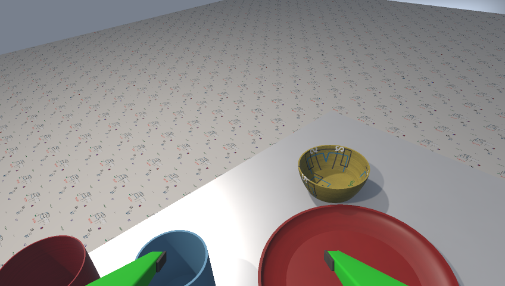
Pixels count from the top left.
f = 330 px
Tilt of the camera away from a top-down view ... 55 degrees
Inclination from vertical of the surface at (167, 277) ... 0 degrees
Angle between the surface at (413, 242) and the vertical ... 61 degrees
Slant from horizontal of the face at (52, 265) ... 88 degrees
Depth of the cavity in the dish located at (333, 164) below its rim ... 4.2 cm
